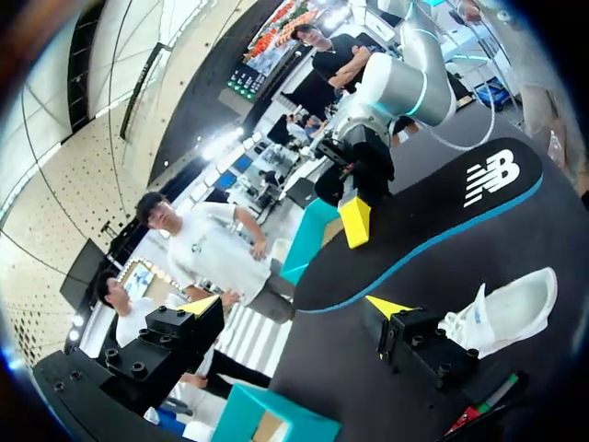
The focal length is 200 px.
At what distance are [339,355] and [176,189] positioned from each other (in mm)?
7085

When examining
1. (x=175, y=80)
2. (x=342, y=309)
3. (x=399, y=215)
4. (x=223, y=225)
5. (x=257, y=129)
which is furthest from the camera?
(x=257, y=129)

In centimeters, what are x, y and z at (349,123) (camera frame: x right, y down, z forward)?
(8.6, -15.5, 26.0)

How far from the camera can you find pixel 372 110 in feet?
0.882

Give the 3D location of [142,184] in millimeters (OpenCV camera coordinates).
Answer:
(-5732, -1549, 5667)

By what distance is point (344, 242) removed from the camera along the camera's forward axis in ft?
0.601

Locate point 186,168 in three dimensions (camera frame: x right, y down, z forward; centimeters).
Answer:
(-376.4, -199.1, 595.1)

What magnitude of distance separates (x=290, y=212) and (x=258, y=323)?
2.763 meters

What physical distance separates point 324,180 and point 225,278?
100.0 centimetres

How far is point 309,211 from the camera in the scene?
0.896 meters

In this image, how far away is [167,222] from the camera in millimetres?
928

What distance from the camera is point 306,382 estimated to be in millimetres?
416

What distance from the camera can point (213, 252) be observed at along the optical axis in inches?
40.68

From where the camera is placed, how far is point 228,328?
10.697 ft

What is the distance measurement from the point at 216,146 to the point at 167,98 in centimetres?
258.6

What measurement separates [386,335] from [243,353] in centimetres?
290.9

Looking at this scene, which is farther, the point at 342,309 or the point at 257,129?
the point at 257,129

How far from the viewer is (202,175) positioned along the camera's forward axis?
6.126 meters

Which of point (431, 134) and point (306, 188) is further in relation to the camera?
point (306, 188)

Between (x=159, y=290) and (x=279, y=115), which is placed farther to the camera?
(x=279, y=115)

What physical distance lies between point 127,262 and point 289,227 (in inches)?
221.90

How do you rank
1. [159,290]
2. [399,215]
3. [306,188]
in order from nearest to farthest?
[399,215]
[306,188]
[159,290]

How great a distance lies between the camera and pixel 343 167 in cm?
21.0
